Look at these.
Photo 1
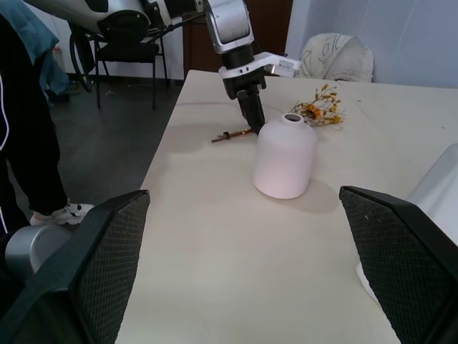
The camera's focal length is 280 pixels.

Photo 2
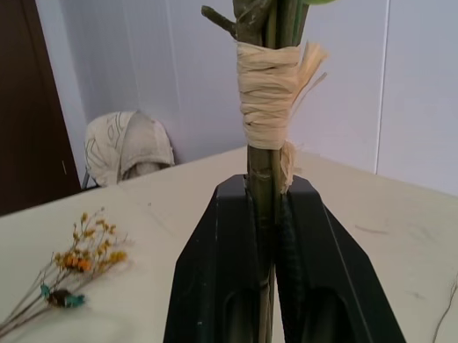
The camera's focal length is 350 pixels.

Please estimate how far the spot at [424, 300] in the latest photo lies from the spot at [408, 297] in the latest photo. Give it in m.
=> It's about 0.015 m.
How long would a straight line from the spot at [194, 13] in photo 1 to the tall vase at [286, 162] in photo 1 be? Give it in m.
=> Approximately 0.230 m.
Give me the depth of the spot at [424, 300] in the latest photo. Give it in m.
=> About 0.336 m from the camera.
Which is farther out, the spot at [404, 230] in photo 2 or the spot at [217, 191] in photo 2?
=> The spot at [404, 230] in photo 2 is farther.
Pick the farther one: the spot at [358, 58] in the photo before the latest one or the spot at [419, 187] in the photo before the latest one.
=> The spot at [358, 58] in the photo before the latest one is further.
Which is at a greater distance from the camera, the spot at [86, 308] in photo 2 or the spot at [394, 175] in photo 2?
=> The spot at [394, 175] in photo 2, I'd say.
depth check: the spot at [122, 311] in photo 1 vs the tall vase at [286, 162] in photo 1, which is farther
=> The tall vase at [286, 162] in photo 1 is farther.
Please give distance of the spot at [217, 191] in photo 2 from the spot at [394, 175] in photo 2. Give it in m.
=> My estimate is 0.605 m.
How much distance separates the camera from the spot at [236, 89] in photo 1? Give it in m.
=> Somewhere near 0.408 m.
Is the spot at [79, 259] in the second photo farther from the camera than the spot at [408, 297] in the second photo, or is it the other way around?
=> My answer is the spot at [79, 259] in the second photo.
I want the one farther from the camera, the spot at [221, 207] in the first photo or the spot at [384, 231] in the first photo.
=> My answer is the spot at [221, 207] in the first photo.
